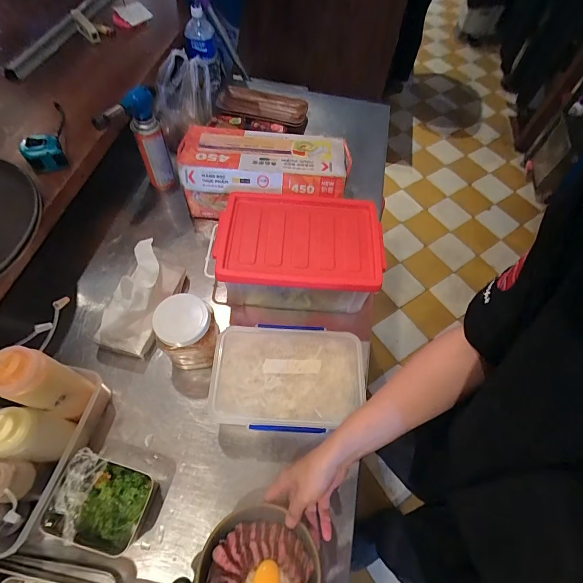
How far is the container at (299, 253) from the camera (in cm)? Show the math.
Edges: (212, 249), (385, 261)
Physical size: about 36.0 cm
Apparent size = sqrt((385 - 212)^2 + (261 - 249)^2) = 173 px
Focal length: about 340 px
Distance = focal length * physical size / apparent size = 340 * 36.0 / 173 = 70.8 cm
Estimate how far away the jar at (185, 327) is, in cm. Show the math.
Edges: (185, 293), (186, 370)
Physical size: about 13.6 cm
Apparent size = sqrt((186 - 185)^2 + (370 - 293)^2) = 77 px
Distance = focal length * physical size / apparent size = 340 * 13.6 / 77 = 60.1 cm
